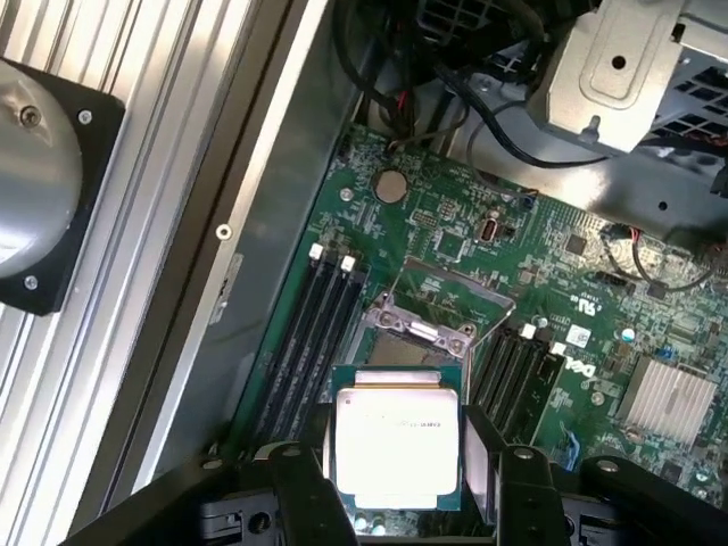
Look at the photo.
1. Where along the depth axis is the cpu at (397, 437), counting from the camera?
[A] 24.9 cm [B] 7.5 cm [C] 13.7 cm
C
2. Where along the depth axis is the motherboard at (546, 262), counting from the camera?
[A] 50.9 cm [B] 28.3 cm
B
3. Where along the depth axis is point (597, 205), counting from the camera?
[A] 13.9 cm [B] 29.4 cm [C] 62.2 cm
B
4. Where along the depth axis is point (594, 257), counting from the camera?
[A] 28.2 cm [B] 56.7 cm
A
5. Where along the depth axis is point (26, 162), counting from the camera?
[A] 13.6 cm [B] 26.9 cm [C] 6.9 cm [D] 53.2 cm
B
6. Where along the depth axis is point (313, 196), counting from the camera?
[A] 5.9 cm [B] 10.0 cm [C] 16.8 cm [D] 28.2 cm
D
